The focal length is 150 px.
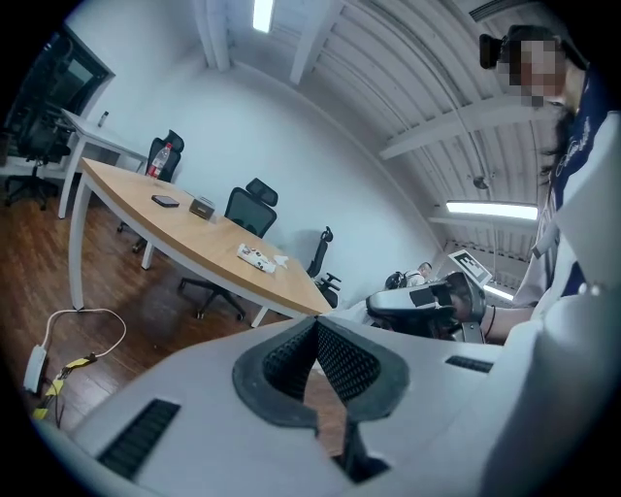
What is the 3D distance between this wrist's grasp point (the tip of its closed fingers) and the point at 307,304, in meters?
0.41

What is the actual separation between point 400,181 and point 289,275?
8.742ft

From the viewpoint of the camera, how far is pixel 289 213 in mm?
1946

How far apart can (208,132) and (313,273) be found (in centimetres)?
238.3

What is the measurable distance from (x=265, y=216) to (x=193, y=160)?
1.32m

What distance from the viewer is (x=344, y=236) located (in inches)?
89.39

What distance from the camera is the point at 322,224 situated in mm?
2122

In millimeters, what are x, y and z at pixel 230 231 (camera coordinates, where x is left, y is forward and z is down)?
(472, 771, -87)

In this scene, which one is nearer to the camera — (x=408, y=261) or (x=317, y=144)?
(x=317, y=144)

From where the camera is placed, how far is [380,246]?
8.329ft

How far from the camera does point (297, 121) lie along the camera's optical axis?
1706 millimetres

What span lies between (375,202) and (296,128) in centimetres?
168.0

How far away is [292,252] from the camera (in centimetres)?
205.2

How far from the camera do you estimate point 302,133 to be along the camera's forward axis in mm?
1764

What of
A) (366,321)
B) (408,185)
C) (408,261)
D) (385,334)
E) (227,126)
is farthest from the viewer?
(408,261)

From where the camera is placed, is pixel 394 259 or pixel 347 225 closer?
pixel 347 225

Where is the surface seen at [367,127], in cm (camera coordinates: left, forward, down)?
(-86.4, 188.5, -190.5)

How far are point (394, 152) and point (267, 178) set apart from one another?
6.244ft

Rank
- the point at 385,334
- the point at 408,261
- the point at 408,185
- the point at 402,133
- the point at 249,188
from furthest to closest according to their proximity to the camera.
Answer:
the point at 408,261
the point at 408,185
the point at 402,133
the point at 249,188
the point at 385,334

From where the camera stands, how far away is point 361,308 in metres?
0.17

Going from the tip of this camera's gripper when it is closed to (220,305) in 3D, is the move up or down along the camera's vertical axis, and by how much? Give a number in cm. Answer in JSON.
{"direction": "down", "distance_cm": 49.5}

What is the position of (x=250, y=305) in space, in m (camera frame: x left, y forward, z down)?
(0.684, 1.478, 0.646)

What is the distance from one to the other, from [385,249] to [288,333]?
2.86m

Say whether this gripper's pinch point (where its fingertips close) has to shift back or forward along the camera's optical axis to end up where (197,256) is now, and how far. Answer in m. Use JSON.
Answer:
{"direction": "forward", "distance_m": 0.234}

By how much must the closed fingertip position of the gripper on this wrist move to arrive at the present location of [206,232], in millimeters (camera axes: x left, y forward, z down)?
(439, 404, -111)

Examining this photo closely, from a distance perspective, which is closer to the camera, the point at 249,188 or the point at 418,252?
the point at 249,188

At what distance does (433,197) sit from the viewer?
8.119ft
